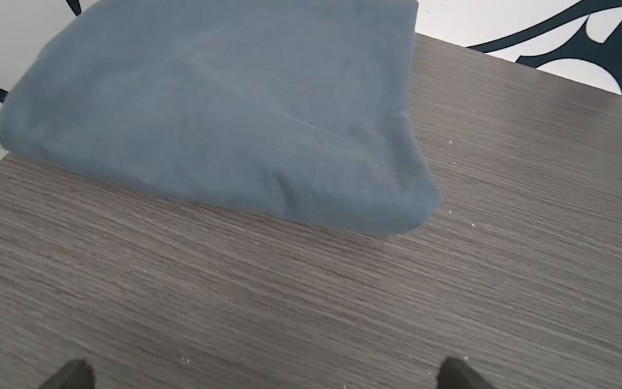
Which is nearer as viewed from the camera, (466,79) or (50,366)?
(50,366)

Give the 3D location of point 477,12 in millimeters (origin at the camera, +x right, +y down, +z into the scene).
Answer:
(180, -191, 423)

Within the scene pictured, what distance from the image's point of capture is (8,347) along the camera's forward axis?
136 mm

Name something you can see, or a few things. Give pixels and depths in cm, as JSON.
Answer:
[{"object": "blue-grey t-shirt", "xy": [224, 105], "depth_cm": 21.1}, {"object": "counter", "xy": [289, 304], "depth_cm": 18.1}]

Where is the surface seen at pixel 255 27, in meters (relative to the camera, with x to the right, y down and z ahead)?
(-0.047, -0.128, 0.284)

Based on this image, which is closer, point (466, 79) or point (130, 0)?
point (130, 0)

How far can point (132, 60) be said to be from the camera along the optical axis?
224 mm

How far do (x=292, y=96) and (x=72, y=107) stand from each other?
0.447ft

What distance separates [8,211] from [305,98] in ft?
0.61

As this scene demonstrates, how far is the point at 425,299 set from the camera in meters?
0.20

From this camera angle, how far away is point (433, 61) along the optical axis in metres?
0.37

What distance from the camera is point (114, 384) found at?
14.0 centimetres

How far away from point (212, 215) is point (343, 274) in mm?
79

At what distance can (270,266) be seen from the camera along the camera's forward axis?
0.19m

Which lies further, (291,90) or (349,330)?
(291,90)

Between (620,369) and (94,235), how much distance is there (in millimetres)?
275

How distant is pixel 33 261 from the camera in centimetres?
15.8

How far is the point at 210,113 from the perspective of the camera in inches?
8.12
